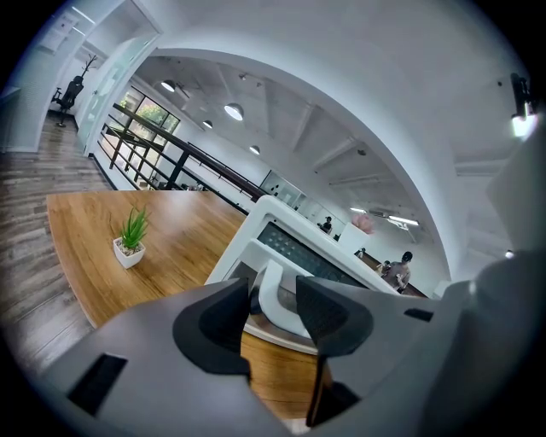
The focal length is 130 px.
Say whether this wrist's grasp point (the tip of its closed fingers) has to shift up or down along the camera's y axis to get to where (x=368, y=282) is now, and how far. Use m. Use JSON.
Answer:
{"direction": "down", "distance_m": 0.063}

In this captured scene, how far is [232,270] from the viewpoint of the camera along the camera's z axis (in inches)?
7.48

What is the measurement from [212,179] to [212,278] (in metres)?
6.017

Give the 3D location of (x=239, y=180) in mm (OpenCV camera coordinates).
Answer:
(-288, -311, 1091)

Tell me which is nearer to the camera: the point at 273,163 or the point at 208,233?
the point at 208,233

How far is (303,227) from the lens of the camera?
0.168 meters

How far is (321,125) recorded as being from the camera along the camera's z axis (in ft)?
8.874

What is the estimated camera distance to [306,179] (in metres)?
5.071

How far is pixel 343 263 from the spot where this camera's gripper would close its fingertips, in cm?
12.0

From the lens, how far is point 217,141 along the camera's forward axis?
16.322ft

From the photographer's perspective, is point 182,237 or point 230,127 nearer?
point 182,237

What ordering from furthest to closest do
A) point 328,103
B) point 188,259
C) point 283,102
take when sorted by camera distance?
1. point 283,102
2. point 328,103
3. point 188,259

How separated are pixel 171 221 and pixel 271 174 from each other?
508.9cm

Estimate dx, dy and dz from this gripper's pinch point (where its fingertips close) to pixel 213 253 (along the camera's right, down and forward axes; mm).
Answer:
(-206, 76, 296)

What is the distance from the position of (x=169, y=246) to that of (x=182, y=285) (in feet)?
0.424

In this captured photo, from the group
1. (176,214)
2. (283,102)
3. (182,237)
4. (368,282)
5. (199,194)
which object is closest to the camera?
(368,282)

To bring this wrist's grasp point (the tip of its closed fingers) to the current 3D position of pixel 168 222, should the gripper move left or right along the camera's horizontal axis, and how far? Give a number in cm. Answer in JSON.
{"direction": "left", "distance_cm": 36.5}

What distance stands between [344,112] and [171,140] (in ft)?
5.739

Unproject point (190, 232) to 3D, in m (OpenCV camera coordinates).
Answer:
(-0.292, 0.060, 0.416)

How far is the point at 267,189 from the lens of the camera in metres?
5.256

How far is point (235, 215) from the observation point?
2.906 ft

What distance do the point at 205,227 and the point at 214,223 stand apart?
8.5cm

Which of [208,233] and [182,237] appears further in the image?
[208,233]

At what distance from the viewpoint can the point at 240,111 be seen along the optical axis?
2347 mm

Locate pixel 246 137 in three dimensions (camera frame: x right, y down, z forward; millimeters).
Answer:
(-1078, -3246, 4823)

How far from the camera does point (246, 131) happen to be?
473.4 cm

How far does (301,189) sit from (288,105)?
122.80 inches
